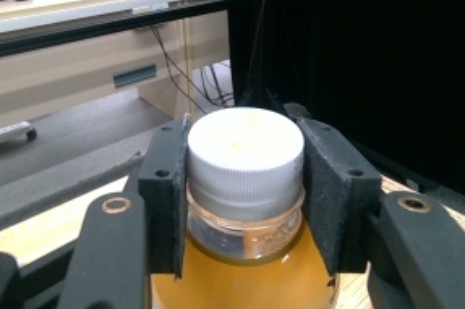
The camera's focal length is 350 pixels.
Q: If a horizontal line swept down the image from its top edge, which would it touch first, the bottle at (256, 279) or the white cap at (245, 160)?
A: The white cap.
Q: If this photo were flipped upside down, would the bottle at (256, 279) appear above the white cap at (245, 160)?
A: Yes.
